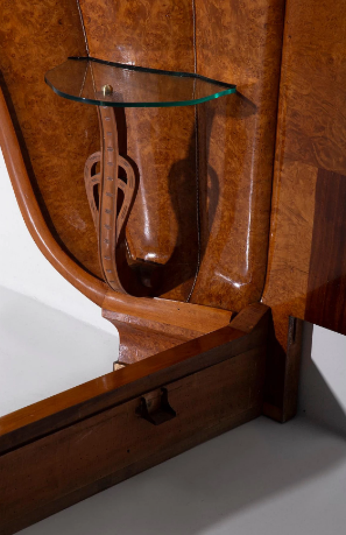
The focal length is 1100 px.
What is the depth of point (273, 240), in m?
2.376
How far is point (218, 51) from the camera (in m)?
2.287
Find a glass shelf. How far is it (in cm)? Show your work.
Position in the image: (131, 84)
Endpoints: (44, 78), (233, 92)
Span in pixels = √((233 − 44)² + (92 − 78)²) = 190 px
True span ≈ 39.0 cm
Depth = focal length × true span ÷ span in pixels = 1100 × 39.0 ÷ 190 = 225.8 cm
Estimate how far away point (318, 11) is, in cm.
213.3
